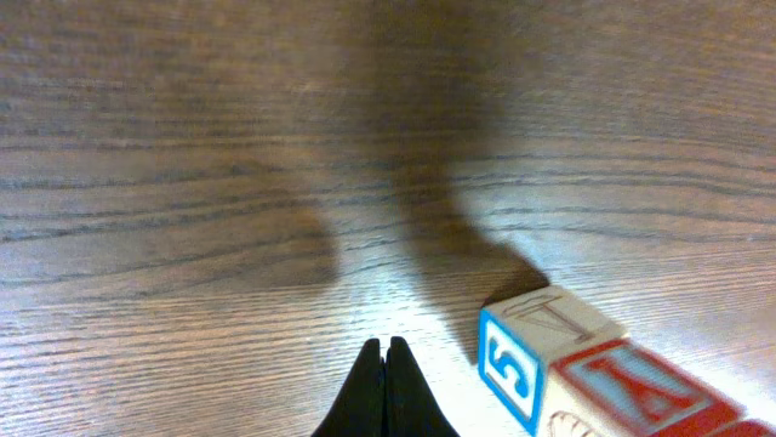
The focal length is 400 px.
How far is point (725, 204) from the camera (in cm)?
16.2
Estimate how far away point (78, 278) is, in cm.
8.3
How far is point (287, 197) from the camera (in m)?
0.09
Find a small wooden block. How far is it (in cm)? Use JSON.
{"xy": [542, 325], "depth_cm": 11.7}
